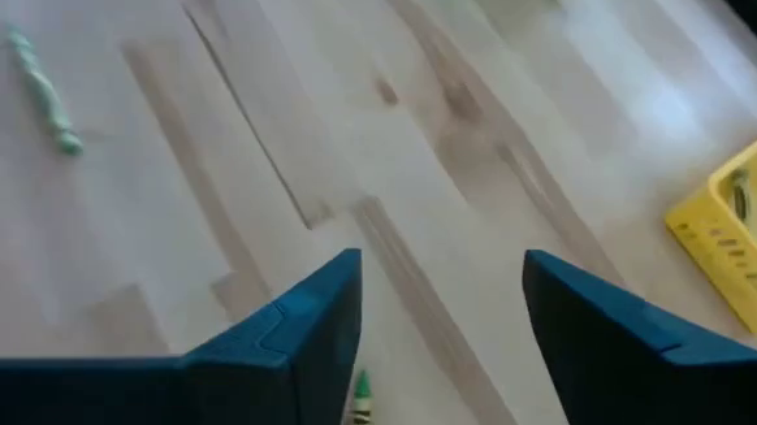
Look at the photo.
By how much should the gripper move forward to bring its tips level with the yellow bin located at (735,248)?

~10.1 centimetres

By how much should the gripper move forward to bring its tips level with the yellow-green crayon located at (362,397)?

~6.8 centimetres

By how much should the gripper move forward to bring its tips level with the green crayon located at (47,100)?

~14.6 centimetres

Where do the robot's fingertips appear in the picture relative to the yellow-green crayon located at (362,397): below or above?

above

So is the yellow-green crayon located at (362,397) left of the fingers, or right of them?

left

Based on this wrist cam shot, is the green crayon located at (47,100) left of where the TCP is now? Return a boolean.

true

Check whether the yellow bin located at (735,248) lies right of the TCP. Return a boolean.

true

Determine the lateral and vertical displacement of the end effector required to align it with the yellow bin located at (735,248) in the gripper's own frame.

right 15.7 centimetres; down 4.5 centimetres

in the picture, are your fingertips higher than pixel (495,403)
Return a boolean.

true

